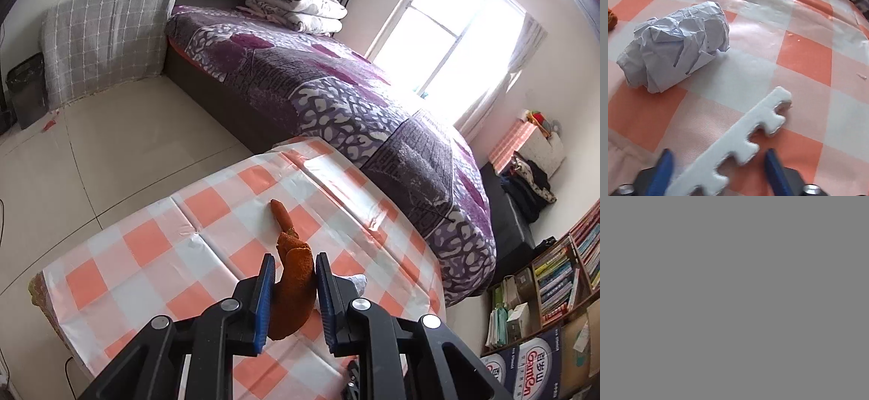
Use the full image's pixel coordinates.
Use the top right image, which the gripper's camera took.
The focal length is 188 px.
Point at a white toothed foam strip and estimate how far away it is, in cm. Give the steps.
Position in the image: (732, 149)
Endpoints: (699, 155), (728, 183)
Size in the image = √((728 - 699)² + (183 - 155)²) = 40 px
Actual size ≈ 2.4 cm
Depth = focal length × actual size / size in the image = 188 × 2.4 / 40 = 11.3 cm
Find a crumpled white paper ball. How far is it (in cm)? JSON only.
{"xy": [677, 46], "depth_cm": 11.1}
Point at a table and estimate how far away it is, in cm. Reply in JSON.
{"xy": [807, 55], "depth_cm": 16.7}
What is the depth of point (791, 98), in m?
0.137
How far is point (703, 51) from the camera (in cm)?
12.9
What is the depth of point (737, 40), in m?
0.171
